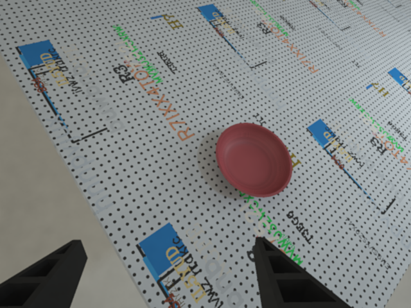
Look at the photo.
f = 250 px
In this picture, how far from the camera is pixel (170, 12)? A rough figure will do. 41 centimetres
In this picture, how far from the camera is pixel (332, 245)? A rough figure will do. 29 centimetres
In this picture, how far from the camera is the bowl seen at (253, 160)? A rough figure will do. 31 centimetres
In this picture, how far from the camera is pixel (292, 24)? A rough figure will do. 49 centimetres
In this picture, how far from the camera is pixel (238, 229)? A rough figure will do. 27 centimetres
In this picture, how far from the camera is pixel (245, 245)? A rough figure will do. 27 centimetres
